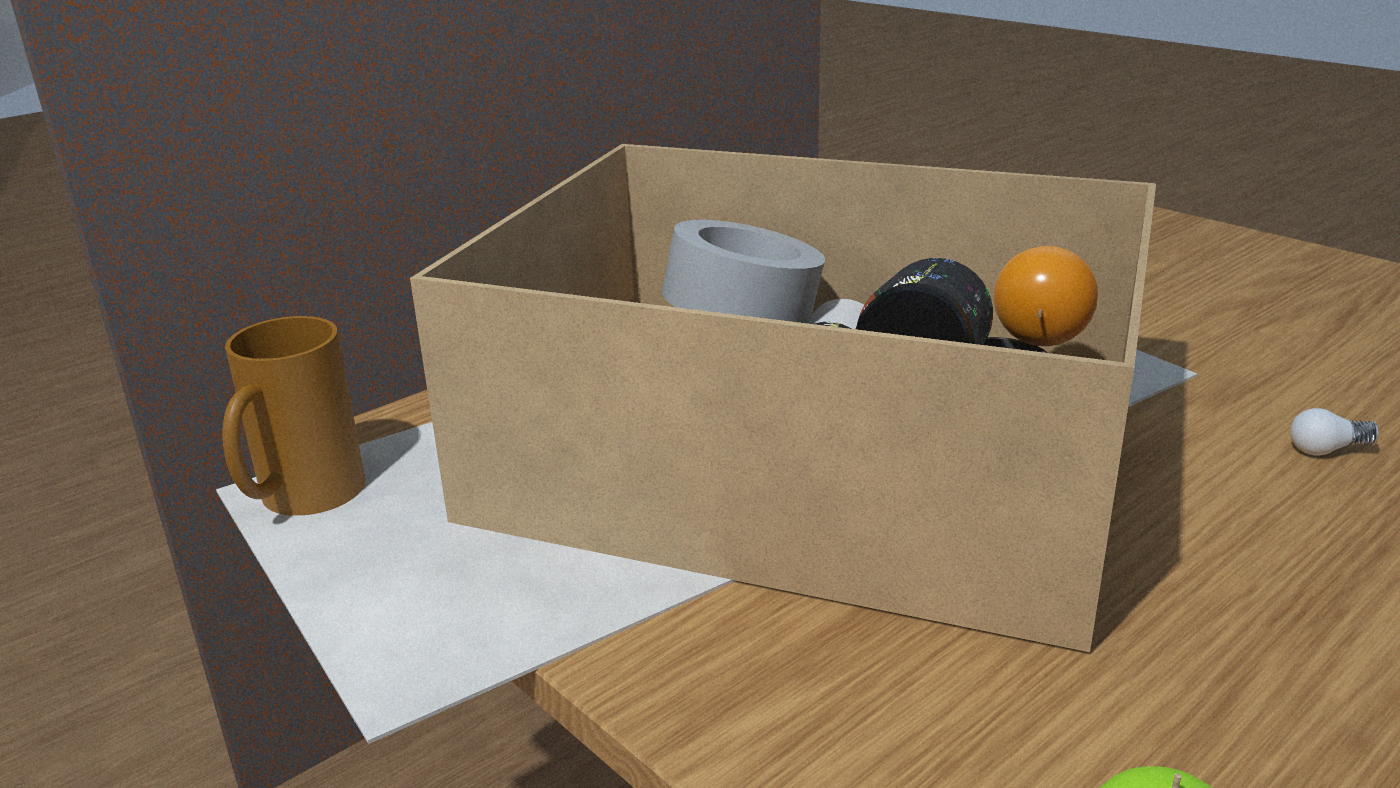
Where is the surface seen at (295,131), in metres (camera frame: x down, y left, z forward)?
(-0.254, 0.392, 1.131)

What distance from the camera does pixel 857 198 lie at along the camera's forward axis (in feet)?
2.864

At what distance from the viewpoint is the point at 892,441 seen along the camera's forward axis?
0.613 m

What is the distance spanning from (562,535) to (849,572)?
18.4cm

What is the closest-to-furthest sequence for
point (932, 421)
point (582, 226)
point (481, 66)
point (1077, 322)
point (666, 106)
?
1. point (932, 421)
2. point (1077, 322)
3. point (582, 226)
4. point (481, 66)
5. point (666, 106)

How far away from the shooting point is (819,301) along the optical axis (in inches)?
36.30

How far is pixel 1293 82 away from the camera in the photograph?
431.7cm

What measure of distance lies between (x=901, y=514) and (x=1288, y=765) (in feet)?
0.714

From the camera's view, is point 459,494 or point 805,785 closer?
point 805,785

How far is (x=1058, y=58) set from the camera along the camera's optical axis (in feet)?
15.793

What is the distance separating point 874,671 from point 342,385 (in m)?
0.387

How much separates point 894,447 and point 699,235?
0.971ft

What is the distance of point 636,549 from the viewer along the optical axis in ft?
2.332

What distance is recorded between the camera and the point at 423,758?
140.4 centimetres

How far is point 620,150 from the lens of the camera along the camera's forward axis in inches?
36.09

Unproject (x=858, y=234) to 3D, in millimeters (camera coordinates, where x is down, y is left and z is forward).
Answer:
(-121, -120, 885)

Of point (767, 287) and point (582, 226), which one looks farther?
point (582, 226)
